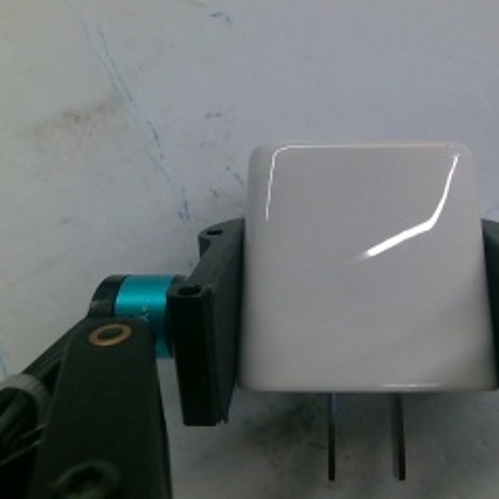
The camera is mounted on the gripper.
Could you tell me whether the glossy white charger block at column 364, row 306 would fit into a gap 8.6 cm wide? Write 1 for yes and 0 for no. 1
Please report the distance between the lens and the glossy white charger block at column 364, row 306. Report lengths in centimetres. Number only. 7.4
